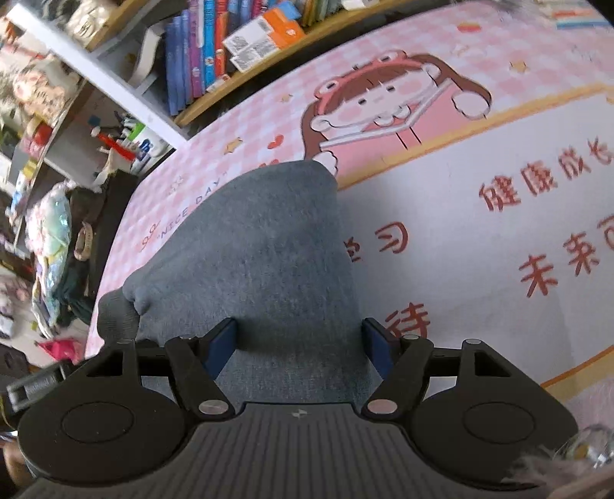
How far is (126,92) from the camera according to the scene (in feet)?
1.413

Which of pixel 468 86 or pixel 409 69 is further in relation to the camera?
pixel 409 69

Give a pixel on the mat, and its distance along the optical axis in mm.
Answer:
(479, 230), 156 mm

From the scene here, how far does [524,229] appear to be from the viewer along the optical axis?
13.7cm

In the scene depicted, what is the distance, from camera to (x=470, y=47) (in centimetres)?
22.9

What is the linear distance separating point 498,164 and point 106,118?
1.061m

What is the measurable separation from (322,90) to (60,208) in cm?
63.8

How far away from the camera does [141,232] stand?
47.0 centimetres

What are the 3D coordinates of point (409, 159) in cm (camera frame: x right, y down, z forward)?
(9.3, -7.9, 21.3)

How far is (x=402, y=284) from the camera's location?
17.3cm

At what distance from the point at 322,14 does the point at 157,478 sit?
2.047 ft

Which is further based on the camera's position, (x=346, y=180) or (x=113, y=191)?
(x=113, y=191)

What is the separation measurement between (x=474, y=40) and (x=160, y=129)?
0.590 meters

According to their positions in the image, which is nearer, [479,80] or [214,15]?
[479,80]

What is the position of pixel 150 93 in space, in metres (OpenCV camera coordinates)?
(-0.330, -0.368, 0.514)

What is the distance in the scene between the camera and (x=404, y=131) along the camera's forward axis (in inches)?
9.02

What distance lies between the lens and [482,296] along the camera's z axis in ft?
0.457

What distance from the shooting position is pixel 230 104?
1.830 feet
